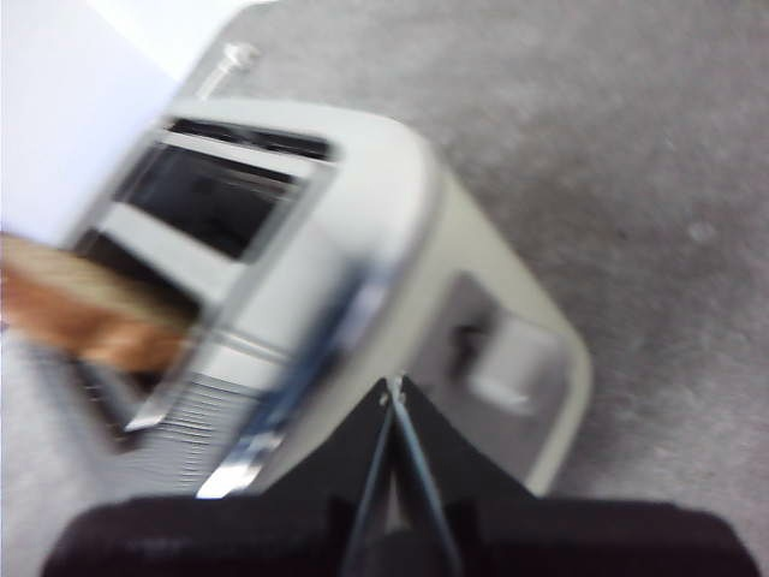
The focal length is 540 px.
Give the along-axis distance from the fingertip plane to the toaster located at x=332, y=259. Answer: 4.3 centimetres
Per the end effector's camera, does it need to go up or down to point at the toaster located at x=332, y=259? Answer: Up
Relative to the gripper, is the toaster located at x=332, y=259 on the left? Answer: Yes
